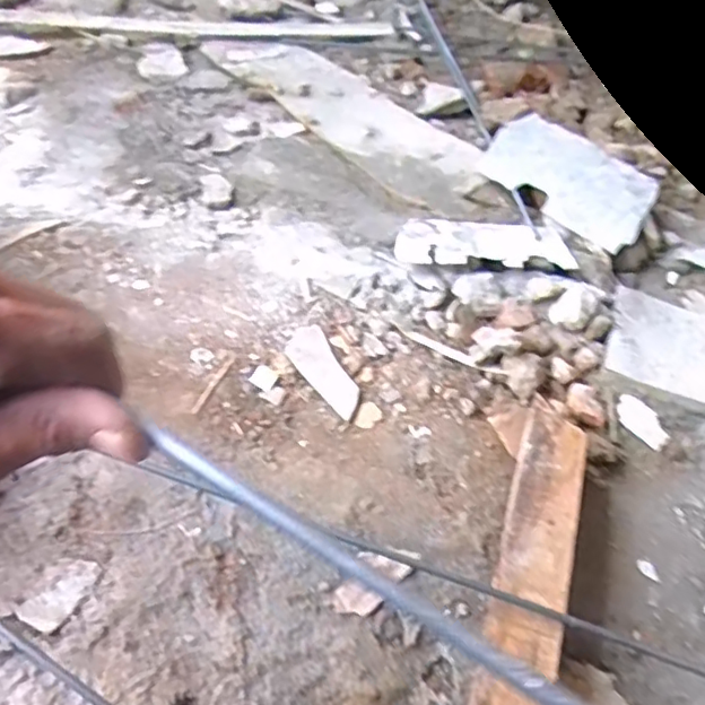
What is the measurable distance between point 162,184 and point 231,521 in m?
0.508

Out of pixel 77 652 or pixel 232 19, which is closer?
pixel 77 652

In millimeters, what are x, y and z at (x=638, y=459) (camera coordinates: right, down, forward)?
(303, 113, 686)

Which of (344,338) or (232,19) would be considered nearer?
(344,338)

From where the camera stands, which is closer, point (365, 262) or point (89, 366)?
point (89, 366)

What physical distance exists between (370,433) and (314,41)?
0.831 metres

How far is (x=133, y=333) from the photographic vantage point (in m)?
0.731

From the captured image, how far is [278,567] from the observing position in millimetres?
574

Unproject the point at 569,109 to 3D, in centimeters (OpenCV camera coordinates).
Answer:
(36.1, -40.4, 107.6)

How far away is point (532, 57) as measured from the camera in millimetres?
1145

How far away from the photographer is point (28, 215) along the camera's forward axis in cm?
85.1

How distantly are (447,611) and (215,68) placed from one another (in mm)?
944

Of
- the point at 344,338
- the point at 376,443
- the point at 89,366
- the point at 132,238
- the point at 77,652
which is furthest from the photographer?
the point at 132,238

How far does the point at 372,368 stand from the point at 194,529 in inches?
9.99

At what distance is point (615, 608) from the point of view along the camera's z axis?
0.590 meters

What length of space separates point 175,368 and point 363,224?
0.316 m

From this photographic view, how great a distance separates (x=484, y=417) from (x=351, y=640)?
0.271 m

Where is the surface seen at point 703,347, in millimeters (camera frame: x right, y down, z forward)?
(412, -6, 763)

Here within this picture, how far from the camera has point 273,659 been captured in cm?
53.1

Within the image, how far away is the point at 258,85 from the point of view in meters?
1.045

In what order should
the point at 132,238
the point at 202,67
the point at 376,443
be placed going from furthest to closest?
the point at 202,67 > the point at 132,238 > the point at 376,443

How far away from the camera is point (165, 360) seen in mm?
710

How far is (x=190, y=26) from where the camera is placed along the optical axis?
3.864 ft
